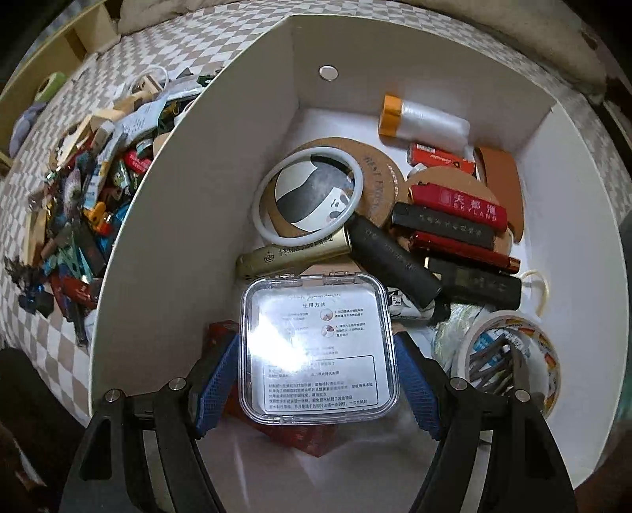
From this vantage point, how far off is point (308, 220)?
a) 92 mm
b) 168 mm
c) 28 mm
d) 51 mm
b) 168 mm
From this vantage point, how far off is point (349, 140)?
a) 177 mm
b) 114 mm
a) 177 mm
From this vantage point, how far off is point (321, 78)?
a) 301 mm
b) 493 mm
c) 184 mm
c) 184 mm
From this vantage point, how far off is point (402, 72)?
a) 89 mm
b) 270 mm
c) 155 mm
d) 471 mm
c) 155 mm
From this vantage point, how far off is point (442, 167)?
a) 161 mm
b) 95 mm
a) 161 mm
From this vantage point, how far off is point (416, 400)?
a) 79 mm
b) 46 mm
a) 79 mm
